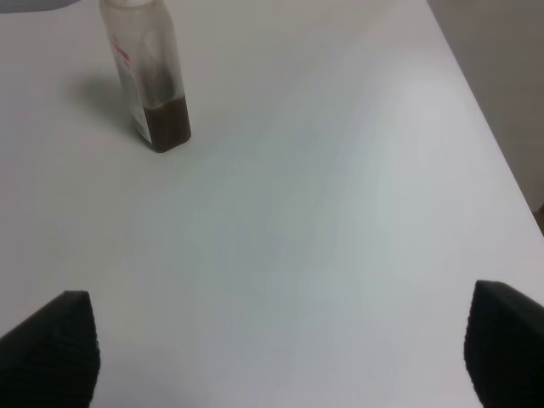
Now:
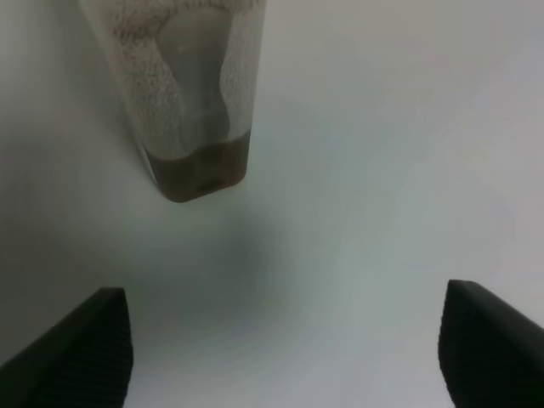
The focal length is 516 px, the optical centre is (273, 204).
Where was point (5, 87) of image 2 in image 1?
[66, 126]
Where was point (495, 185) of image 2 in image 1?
[300, 123]
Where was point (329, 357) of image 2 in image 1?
[236, 195]
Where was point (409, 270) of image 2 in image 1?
[267, 159]
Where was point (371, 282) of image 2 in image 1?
[250, 166]
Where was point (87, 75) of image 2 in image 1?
[103, 115]
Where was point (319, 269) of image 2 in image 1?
[226, 166]
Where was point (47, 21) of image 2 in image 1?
[79, 99]
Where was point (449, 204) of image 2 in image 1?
[280, 133]
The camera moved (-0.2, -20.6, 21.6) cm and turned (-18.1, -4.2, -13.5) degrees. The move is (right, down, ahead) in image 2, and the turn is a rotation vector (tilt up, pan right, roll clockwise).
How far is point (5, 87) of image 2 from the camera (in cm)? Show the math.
Same point in image 1: (66, 126)
Lens distortion: small
Corrected for the turn = (66, 126) rotated by (18.1, 4.2, 13.5) degrees = (133, -98)
Disparity in y = -98 − 87 = -185 px
Pixels from centre = -98 − 204 = -302 px
Depth = (focal length × move down − pixels from centre × move ahead) / disparity = (516 × (-20.6) − (-302) × 21.6) / (-185) = (-10629.6 − (-6523.2)) / (-185) = -4106.4 / (-185) = 22.2 cm
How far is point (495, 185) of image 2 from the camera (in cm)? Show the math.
Same point in image 1: (300, 123)
Lens distortion: small
Corrected for the turn = (300, 123) rotated by (18.1, 4.2, 13.5) degrees = (384, -44)
Disparity in y = -44 − 185 = -229 px
Pixels from centre = -44 − 204 = -248 px
Depth = (focal length × move down − pixels from centre × move ahead) / disparity = (516 × (-20.6) − (-248) × 21.6) / (-229) = (-10629.6 − (-5356.8)) / (-229) = -5272.8 / (-229) = 23.0 cm
